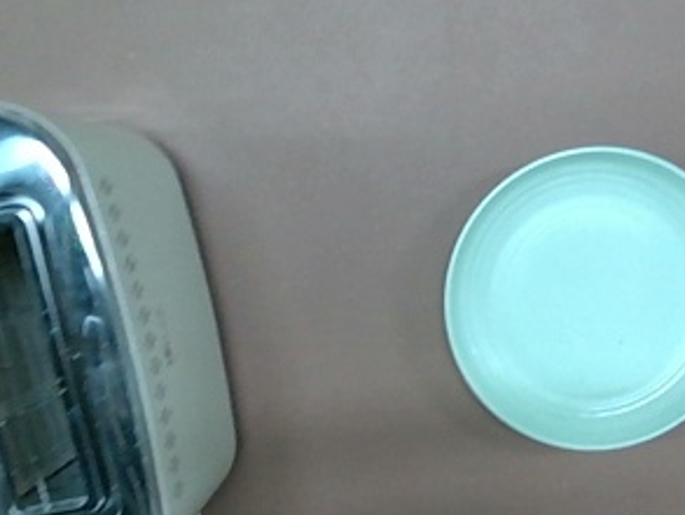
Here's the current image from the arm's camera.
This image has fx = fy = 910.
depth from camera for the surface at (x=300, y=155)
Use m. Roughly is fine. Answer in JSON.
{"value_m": 0.61}

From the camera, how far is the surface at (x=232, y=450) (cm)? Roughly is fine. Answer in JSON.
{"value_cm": 61}

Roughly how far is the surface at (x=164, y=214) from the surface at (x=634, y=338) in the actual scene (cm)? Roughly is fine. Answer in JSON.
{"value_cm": 31}

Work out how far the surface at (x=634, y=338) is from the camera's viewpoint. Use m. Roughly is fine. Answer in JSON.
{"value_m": 0.59}

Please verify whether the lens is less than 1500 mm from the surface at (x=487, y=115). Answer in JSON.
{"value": true}

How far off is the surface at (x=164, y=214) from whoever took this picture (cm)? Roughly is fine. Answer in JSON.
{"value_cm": 55}

